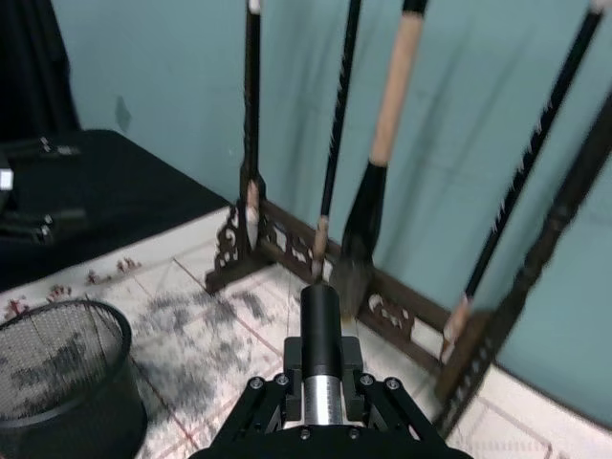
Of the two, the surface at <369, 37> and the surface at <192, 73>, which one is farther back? surface at <192, 73>
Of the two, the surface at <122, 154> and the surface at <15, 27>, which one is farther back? surface at <15, 27>
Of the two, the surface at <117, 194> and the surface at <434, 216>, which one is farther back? surface at <117, 194>
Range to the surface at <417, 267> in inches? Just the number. 15.6
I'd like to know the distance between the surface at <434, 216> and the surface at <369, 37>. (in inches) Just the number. 7.0
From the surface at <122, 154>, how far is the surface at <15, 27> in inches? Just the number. 17.1
